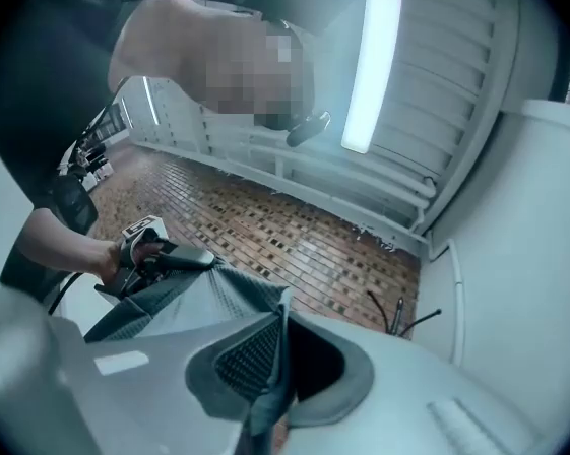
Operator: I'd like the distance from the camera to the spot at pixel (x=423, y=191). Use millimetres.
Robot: 924
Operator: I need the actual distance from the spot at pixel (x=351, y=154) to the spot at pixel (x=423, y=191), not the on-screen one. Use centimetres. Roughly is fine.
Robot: 63
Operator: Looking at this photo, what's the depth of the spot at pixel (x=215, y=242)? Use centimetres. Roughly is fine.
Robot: 108
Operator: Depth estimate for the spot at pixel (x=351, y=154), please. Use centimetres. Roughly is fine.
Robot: 113
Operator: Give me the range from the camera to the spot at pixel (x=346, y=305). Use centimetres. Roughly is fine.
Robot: 81
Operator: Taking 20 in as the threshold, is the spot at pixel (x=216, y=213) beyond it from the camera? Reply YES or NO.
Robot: YES
